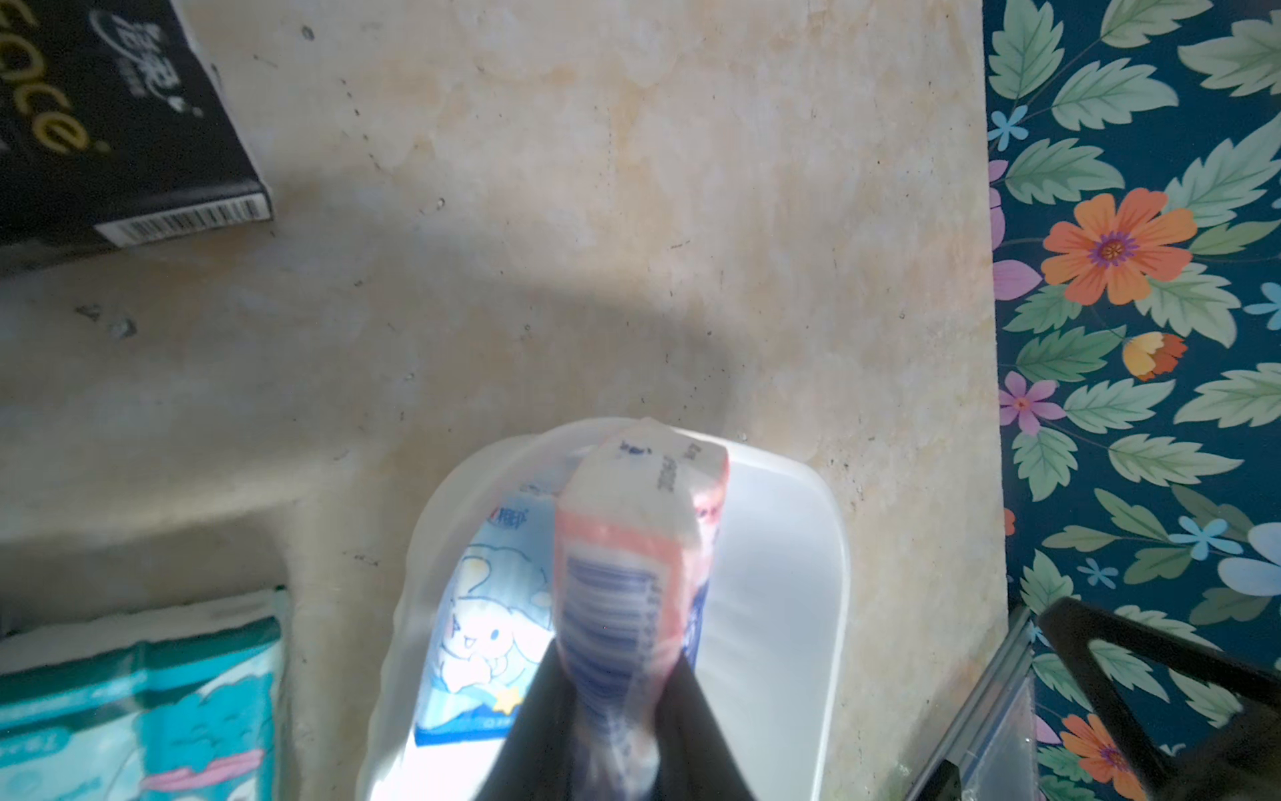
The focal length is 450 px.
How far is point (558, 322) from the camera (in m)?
0.17
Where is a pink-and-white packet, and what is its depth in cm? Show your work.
Location: (656, 563)
Opposite edges: (553, 597), (686, 625)
Apparent size = √((686 − 553)² + (625 − 597)²) = 136 px
True size ≈ 2.2 cm
Distance from the camera = focal length × true size / apparent size = 450 × 2.2 / 136 = 7.3 cm
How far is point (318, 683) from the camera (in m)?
0.14
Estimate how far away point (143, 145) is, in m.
0.09
